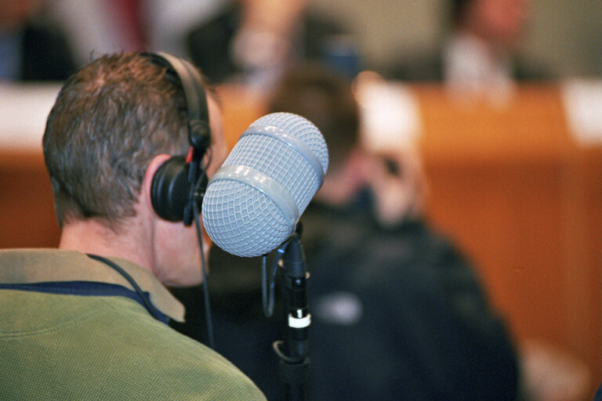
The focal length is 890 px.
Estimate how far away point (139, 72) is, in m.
0.989
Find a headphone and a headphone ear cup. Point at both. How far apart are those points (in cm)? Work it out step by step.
Headphone: pixel (190, 167), depth ≈ 94.7 cm
Headphone ear cup: pixel (171, 189), depth ≈ 93.2 cm
Difference in the image plane ≈ 2.9 cm
Depth difference = 94.7 - 93.2 = 1.5 cm
Distance = sqrt(difference in the image plane^2 + depth difference^2) = sqrt(2.9^2 + 1.5^2) = 3.3 cm
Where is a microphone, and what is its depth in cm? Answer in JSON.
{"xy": [264, 185], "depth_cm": 78.1}
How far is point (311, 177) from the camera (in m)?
0.824
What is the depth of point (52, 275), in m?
0.929
